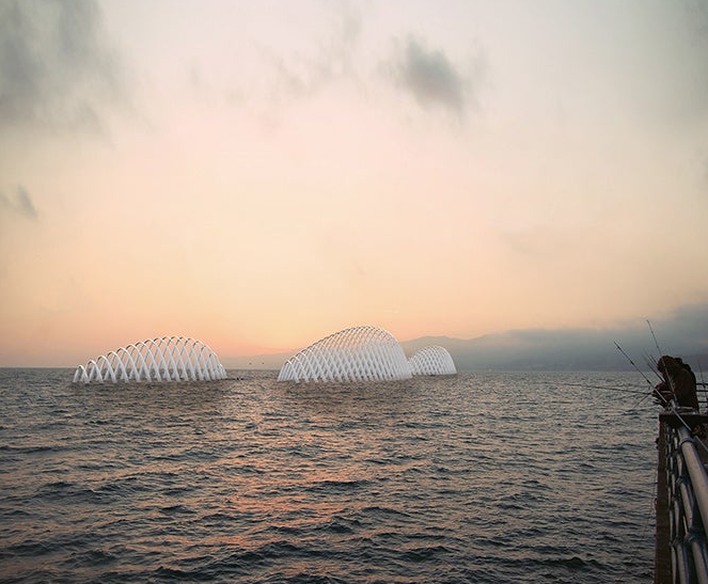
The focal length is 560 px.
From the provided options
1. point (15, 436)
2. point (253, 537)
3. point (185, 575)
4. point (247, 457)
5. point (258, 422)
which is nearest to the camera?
point (185, 575)

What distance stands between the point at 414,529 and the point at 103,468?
45.6 ft

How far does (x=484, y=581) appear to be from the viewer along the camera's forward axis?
11501 mm

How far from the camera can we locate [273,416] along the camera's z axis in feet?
141

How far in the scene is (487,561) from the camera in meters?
12.6

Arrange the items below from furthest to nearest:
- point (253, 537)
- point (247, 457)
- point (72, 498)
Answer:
1. point (247, 457)
2. point (72, 498)
3. point (253, 537)

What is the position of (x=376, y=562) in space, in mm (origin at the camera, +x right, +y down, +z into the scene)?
(493, 5948, 12446)

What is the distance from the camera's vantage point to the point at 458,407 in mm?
53462

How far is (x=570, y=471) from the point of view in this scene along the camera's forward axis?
74.3ft

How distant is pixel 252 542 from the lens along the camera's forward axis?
13671mm

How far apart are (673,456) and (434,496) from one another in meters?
12.1

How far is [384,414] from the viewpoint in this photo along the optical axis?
44330mm

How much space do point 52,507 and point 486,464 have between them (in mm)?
15959

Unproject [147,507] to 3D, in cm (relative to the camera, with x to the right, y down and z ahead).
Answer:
(-608, 638, 1673)

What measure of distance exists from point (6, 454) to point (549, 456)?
24.6 metres

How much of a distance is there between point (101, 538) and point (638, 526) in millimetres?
14050

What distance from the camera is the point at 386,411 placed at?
154ft

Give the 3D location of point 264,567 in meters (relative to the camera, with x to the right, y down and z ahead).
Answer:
(-1.93, 5.93, 12.19)

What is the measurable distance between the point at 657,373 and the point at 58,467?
21854 millimetres

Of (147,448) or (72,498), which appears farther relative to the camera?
(147,448)

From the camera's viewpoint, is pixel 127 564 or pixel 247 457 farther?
pixel 247 457

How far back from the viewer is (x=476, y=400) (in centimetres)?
6315

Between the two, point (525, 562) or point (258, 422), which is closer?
point (525, 562)
